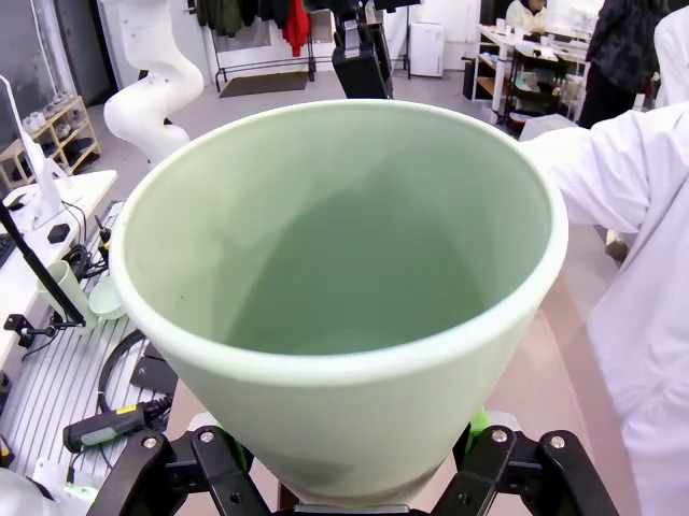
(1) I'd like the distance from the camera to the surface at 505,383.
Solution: Approximately 459 millimeters.
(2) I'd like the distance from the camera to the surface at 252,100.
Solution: Approximately 3390 millimeters.
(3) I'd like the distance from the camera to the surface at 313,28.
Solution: Approximately 3417 millimeters.
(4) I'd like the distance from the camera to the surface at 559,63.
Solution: Approximately 2276 millimeters.
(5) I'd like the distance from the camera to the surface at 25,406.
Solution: Approximately 582 millimeters.
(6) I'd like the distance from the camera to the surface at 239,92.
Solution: Approximately 3582 millimeters.
